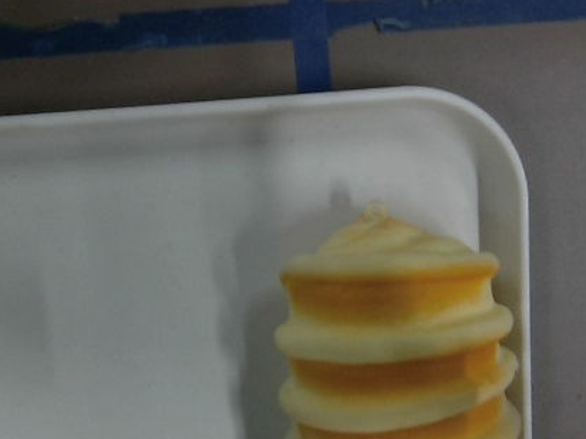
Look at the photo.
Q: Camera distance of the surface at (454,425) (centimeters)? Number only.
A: 16.0
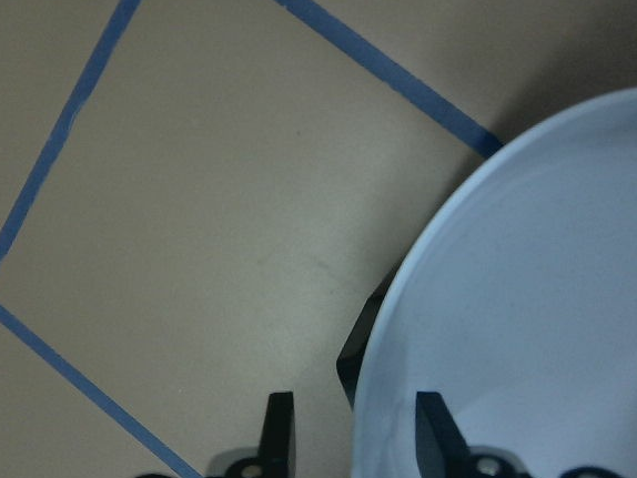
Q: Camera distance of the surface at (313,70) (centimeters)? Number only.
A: 23.4
